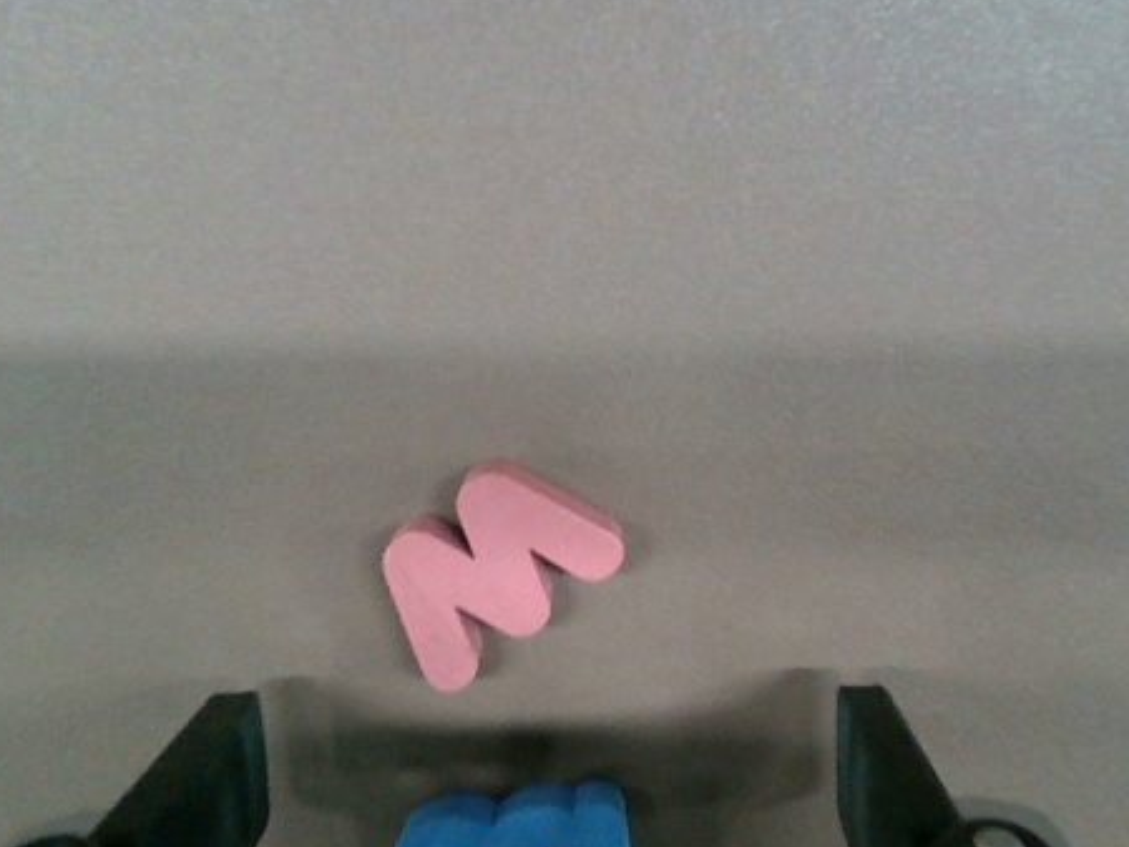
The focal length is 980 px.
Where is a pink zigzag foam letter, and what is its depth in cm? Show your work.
Pixel: (524, 521)
Edge pixels: (406, 626), (575, 496)
Size in the image = √((575 − 406)² + (626 − 496)²) = 213 px
Physical size ≈ 3.1 cm
Distance = focal length × physical size ÷ size in the image = 980 × 3.1 ÷ 213 = 14.3 cm
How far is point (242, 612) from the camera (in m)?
0.152
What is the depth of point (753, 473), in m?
0.149
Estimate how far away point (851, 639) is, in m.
0.153
